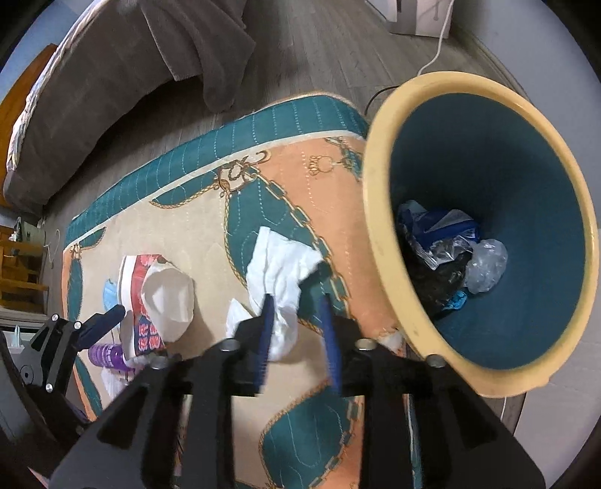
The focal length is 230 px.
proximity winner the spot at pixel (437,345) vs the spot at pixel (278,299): The spot at pixel (437,345)
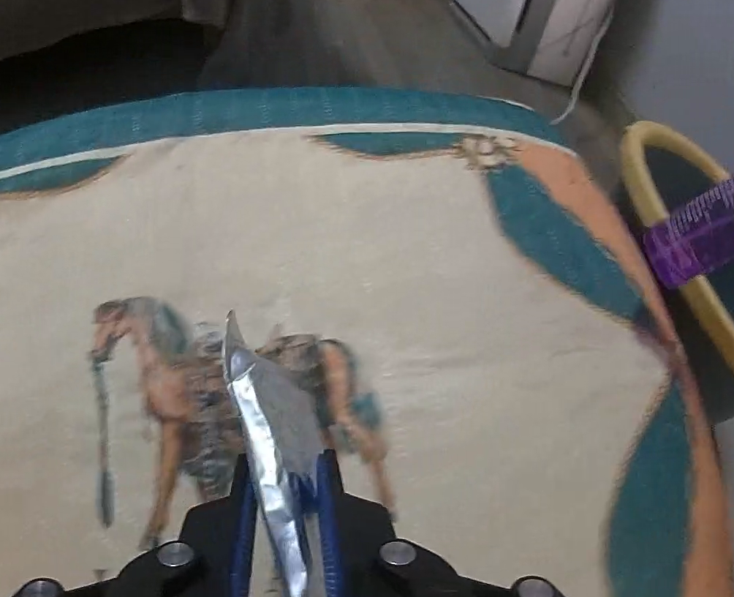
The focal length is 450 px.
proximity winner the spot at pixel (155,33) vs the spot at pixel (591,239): The spot at pixel (591,239)
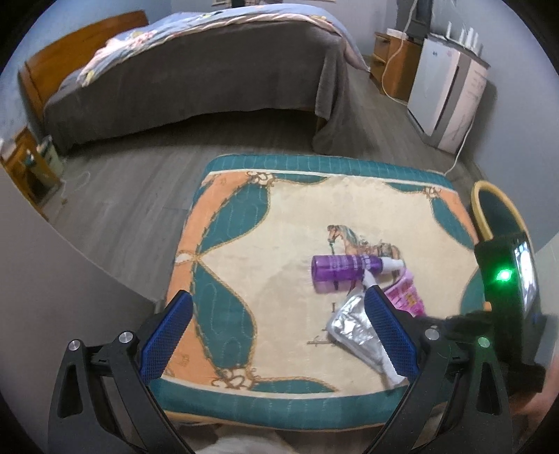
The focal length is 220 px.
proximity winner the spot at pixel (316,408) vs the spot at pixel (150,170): The spot at pixel (316,408)
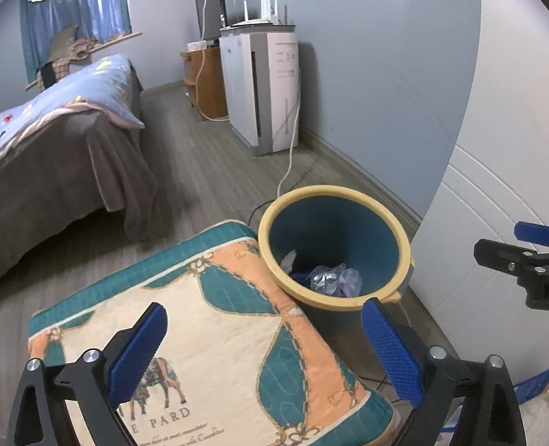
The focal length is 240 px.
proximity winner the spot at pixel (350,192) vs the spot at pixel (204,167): The spot at pixel (350,192)
